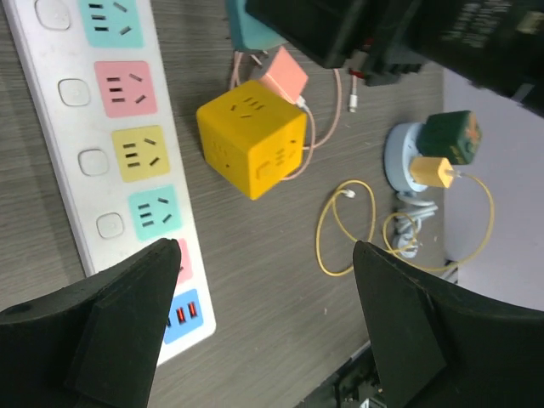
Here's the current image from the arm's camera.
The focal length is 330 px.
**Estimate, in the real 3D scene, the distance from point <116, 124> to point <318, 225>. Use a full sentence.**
The estimated distance from point <318, 225> to point <116, 124> is 24.7cm.

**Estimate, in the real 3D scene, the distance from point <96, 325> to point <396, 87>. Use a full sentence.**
The estimated distance from point <396, 87> to point <96, 325> is 49.3cm.

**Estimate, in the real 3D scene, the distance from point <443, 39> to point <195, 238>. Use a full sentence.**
The estimated distance from point <195, 238> to point <443, 39> is 20.0cm.

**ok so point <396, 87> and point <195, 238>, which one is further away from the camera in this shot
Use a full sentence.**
Seen from the camera, of point <396, 87> and point <195, 238> the further one is point <396, 87>.

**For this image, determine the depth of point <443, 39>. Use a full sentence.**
Point <443, 39> has a depth from the camera of 14.4cm.

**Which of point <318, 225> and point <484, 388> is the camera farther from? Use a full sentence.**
Given point <318, 225> and point <484, 388>, the farther one from the lens is point <318, 225>.

